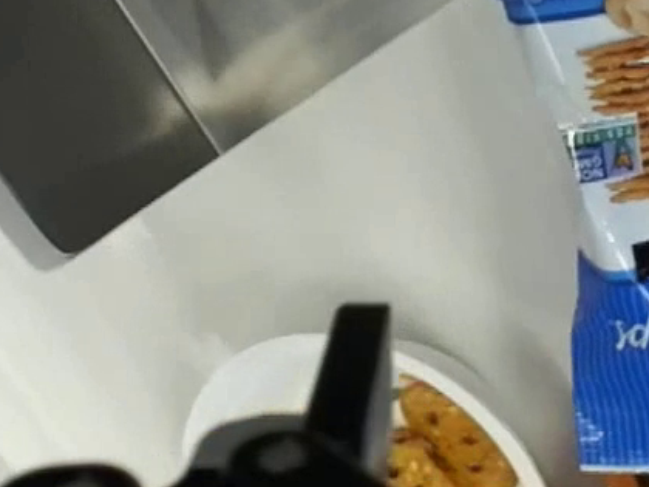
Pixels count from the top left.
[request] Can you tell me whether point <603, 42> or point <90, 90> is closer to the camera?
a. point <90, 90>
b. point <603, 42>
[reply] b
[request] Point <56, 209> is further than point <258, 135> by how much?
a. 5.1 cm
b. 9.0 cm
[reply] b
[request] How far from the camera would you say point <481, 158> is?
a. 126.6 cm
b. 41.5 cm
c. 221.2 cm
d. 72.4 cm
[reply] b
[request] For this photo, is point <34, 343> or point <366, 280> closer to the camera?
a. point <366, 280>
b. point <34, 343>
[reply] a
[request] Based on this photo, what's the distance between point <481, 158> and point <366, 280>?
a. 7.5 cm
b. 4.2 cm
[reply] a
[request] Point <258, 135> to point <603, 42>, how far?
a. 33.5 cm
b. 18.1 cm
[reply] b
